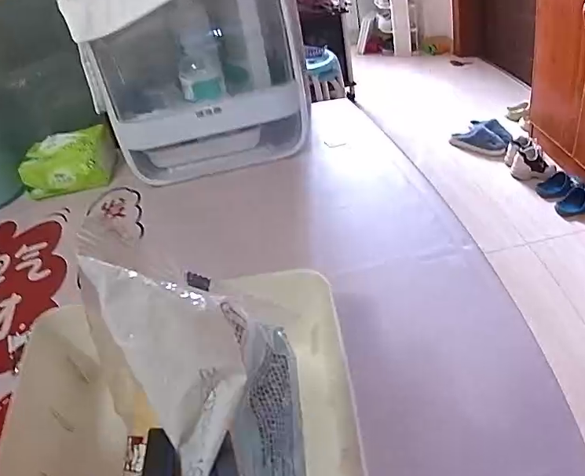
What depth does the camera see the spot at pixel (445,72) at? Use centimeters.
About 272.0 centimeters.
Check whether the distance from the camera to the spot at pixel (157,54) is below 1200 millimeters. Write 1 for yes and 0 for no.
1
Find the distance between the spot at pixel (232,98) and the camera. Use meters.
Approximately 0.564 meters.
